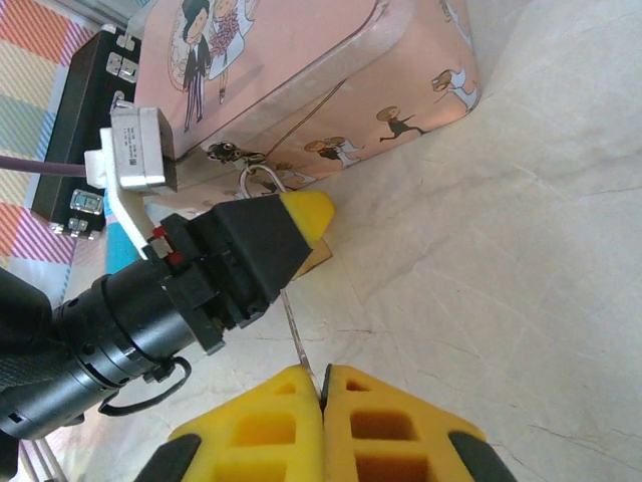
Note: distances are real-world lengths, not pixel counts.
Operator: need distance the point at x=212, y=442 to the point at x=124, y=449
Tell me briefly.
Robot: Close to 42.7 cm.
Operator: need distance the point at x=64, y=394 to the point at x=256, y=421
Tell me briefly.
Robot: Close to 16.9 cm.
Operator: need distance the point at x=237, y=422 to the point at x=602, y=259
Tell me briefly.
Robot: Close to 15.5 cm.
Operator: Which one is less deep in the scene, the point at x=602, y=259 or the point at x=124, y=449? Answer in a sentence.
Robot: The point at x=602, y=259 is closer.
